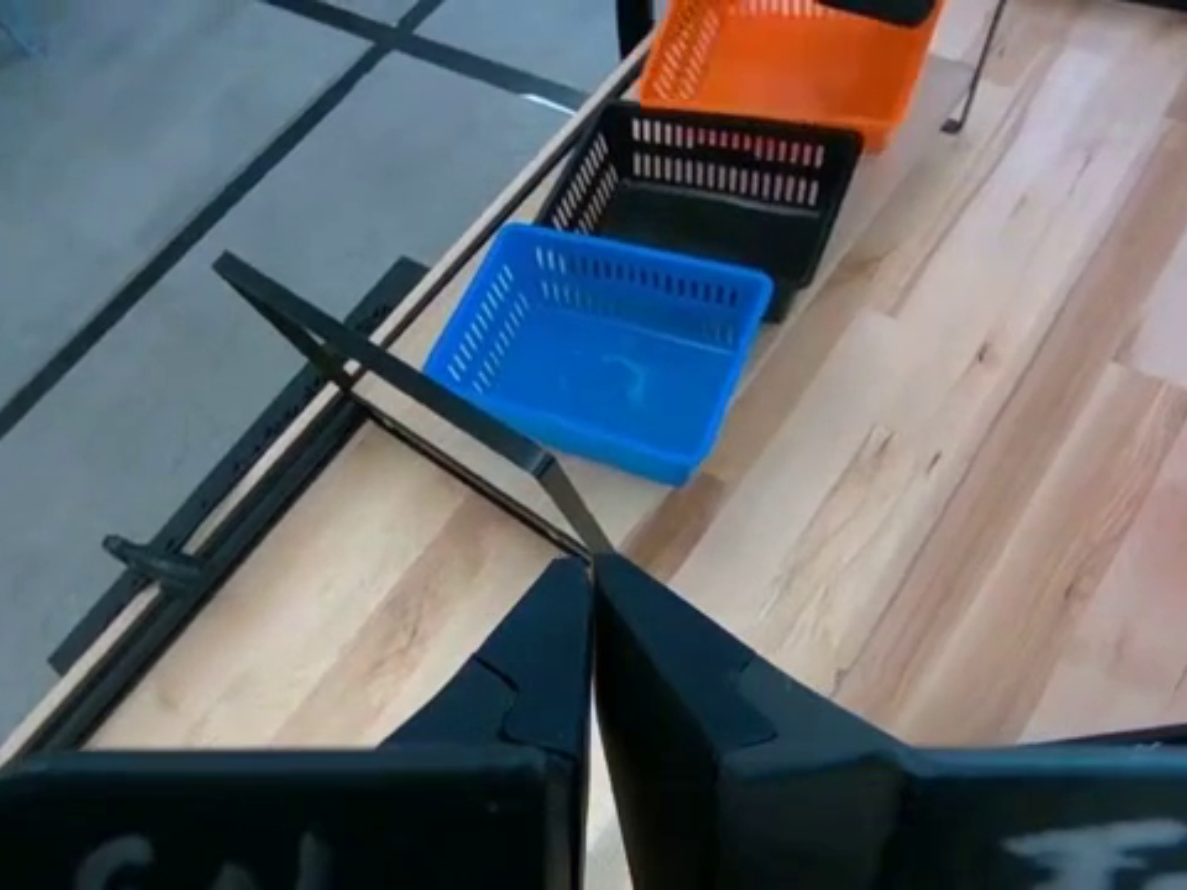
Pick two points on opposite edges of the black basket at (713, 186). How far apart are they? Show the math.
Physical size: about 16.2 cm
Edge pixels: (589, 132), (829, 233)
Apparent size = sqrt((829 - 589)^2 + (233 - 132)^2) = 260 px
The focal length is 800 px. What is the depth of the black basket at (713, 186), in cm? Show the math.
Depth = focal length * physical size / apparent size = 800 * 16.2 / 260 = 49.8 cm
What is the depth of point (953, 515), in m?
0.427
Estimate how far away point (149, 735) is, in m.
0.468
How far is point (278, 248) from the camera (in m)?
1.915
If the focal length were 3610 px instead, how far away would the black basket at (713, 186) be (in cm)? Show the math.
Depth = focal length * physical size / apparent size = 3610 * 16.2 / 260 = 224.9 cm
